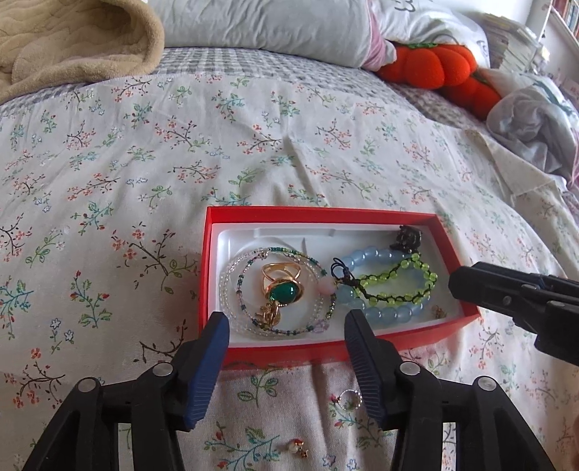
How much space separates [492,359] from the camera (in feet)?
0.596

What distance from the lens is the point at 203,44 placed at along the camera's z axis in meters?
0.513

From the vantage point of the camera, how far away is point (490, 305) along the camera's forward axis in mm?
109

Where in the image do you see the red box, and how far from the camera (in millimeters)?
[325,350], 133 millimeters

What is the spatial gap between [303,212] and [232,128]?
22.3cm

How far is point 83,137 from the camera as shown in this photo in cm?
29.3

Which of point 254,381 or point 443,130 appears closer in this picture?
point 254,381

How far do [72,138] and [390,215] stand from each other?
17.22 inches

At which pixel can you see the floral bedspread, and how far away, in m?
[143,162], 0.273 m

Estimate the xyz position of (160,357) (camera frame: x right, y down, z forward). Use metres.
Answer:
(-0.084, 0.078, 0.147)

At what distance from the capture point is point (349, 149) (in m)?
0.375

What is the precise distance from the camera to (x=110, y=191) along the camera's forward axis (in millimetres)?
225

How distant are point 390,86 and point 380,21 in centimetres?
22.1

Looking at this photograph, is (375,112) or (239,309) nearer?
(239,309)

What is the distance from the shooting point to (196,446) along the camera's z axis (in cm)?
11.8

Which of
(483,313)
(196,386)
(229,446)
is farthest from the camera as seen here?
(483,313)

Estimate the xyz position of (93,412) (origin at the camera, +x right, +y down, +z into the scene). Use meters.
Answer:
(-0.053, 0.047, 0.046)

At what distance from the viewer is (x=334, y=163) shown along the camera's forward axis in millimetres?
330

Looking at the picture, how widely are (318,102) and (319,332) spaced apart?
35.3 cm
